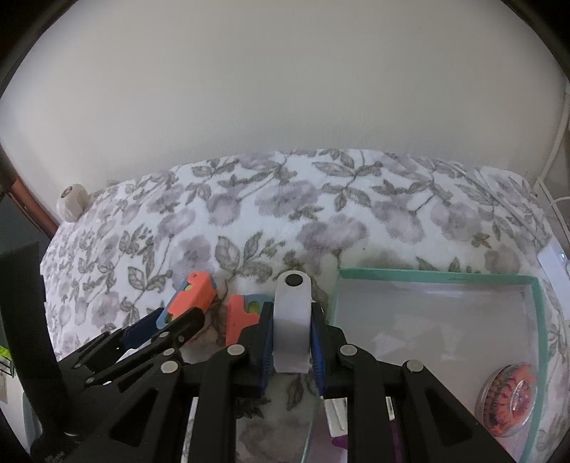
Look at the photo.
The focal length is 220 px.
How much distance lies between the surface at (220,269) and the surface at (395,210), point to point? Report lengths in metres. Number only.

0.202

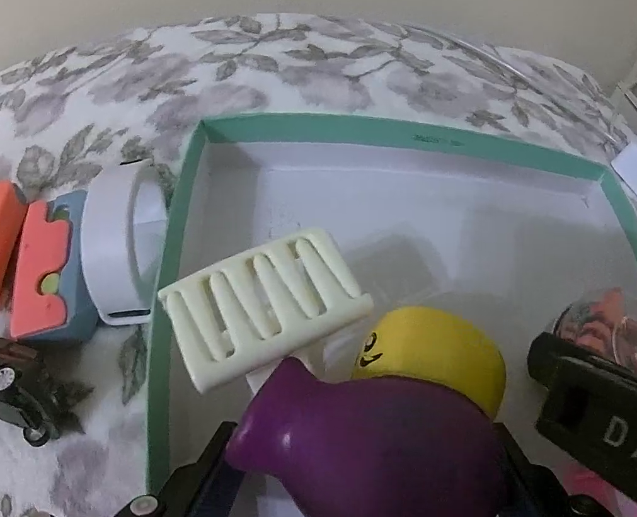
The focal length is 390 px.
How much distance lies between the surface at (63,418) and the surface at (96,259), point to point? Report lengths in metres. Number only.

0.065

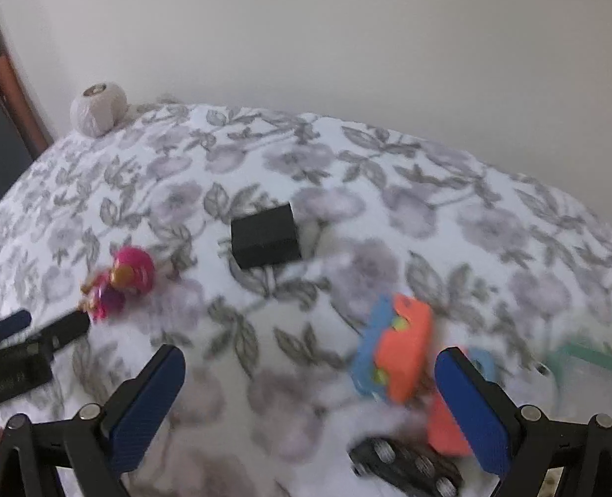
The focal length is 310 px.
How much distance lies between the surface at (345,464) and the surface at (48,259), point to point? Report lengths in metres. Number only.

0.386

